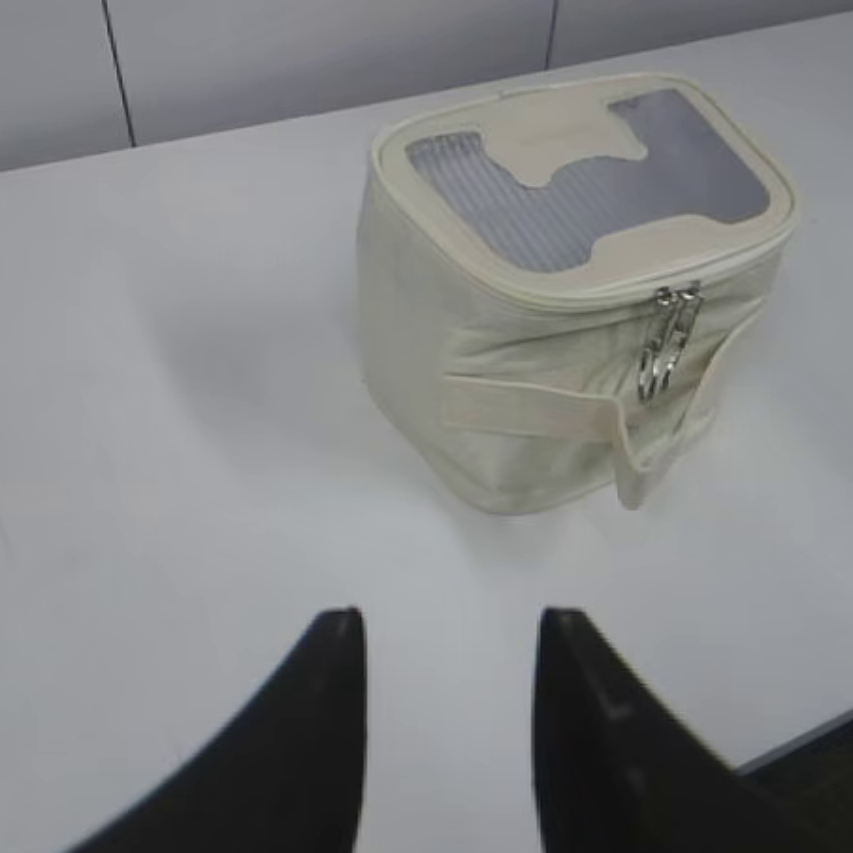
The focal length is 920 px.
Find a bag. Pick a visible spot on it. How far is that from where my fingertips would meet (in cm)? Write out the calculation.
Where the fingertips would meet: at (450, 695), depth ≈ 12.0 cm
Bag: at (571, 304), depth ≈ 36.2 cm
Forward = object depth - fingertip depth = 36.2 - 12.0 = 24.2 cm
Right of the fingertips ≈ 5.3 cm
Down from the fingertips ≈ -8.1 cm
Distance = √(forward² + right² + down²) = √(24.2² + 5.3² + (-8.1)²) = 26.1 cm
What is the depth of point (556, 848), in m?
0.103
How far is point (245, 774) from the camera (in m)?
0.079
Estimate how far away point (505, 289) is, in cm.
36.7
